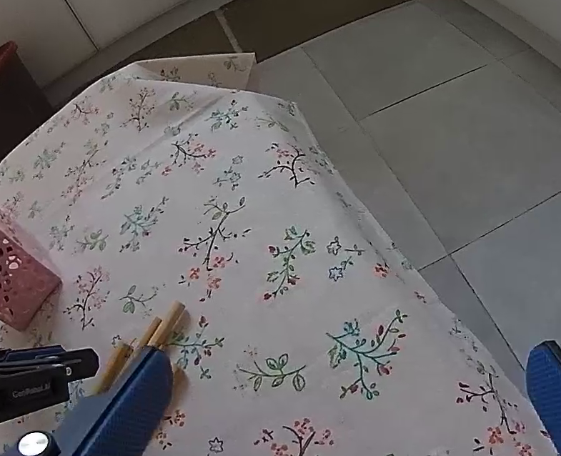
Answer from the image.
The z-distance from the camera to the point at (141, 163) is 41cm.
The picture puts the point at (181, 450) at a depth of 24cm.
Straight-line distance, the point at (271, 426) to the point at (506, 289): 37cm.
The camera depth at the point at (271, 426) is 23cm.
